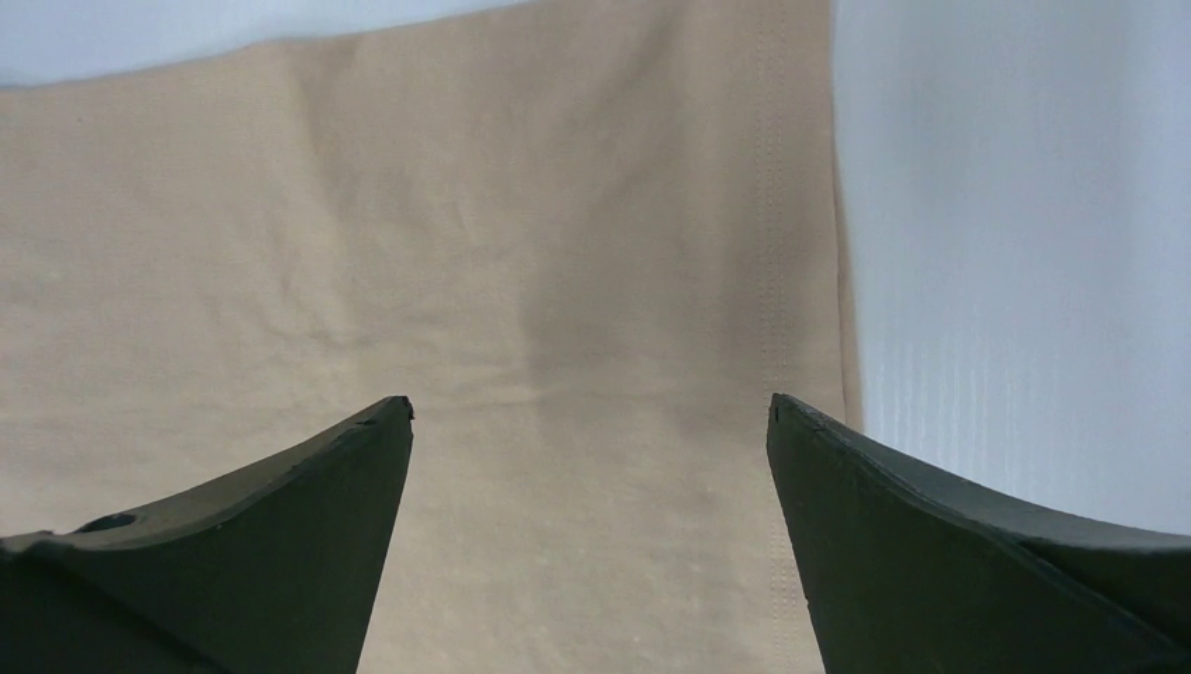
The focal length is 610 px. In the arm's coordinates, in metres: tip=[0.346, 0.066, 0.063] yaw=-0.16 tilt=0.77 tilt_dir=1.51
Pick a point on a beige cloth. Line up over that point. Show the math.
Beige cloth: at (482, 214)
Going straight down, the gripper lands at: (605, 371)
Error right in the picture: about -0.041 m
Error up in the picture: about 0.052 m
Picture right, in the arm's axes = (cos(yaw), sin(yaw)) = (cos(-0.16), sin(-0.16)) = (0.987, -0.159)
Picture up, in the arm's axes = (-sin(yaw), cos(yaw)) = (0.159, 0.987)
Move = error right * picture right + error up * picture up = -0.041 * (0.987, -0.159) + 0.052 * (0.159, 0.987) = (-0.032, 0.058) m
Target = tip + move = (0.346, 0.066) + (-0.032, 0.058) = (0.314, 0.124) m
Distance to move = sqrt((-0.032)^2 + 0.058^2) = 0.066 m
Lined up already (within 0.02 m)? 0.066 >= 0.02, so no
